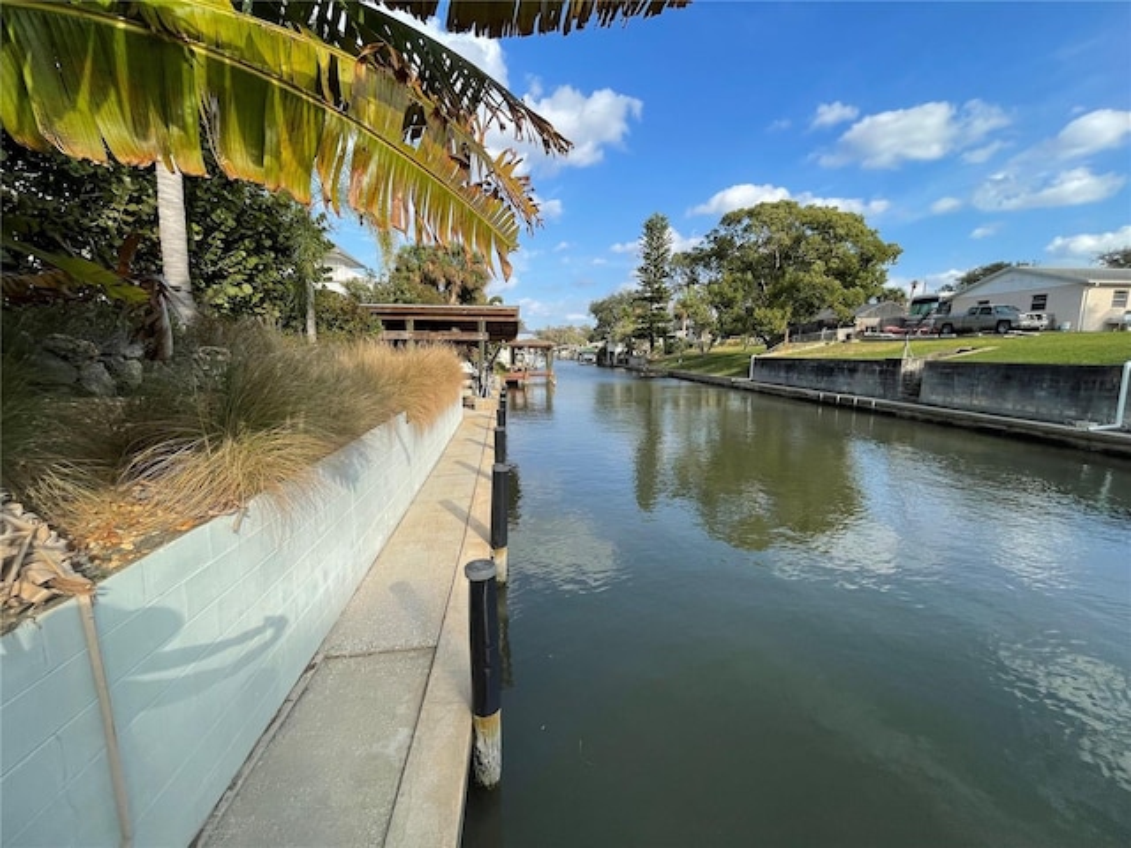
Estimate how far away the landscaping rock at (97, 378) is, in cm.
369.9
